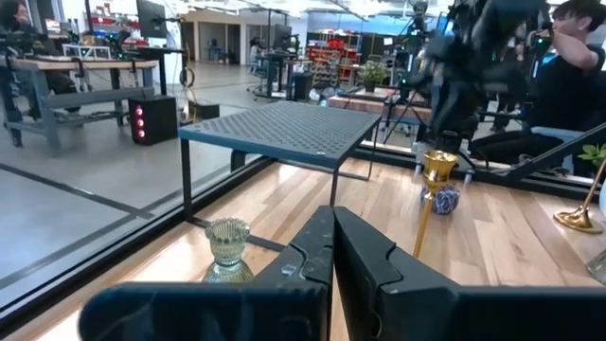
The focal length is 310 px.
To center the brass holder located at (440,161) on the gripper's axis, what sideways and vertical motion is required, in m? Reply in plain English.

The sideways and vertical offset from the gripper's axis to the brass holder located at (440,161) is 0.115 m right and 0.031 m down.

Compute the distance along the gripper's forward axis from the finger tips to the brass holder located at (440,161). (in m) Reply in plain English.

The along-axis distance from the fingertips to the brass holder located at (440,161) works out to 0.175 m.

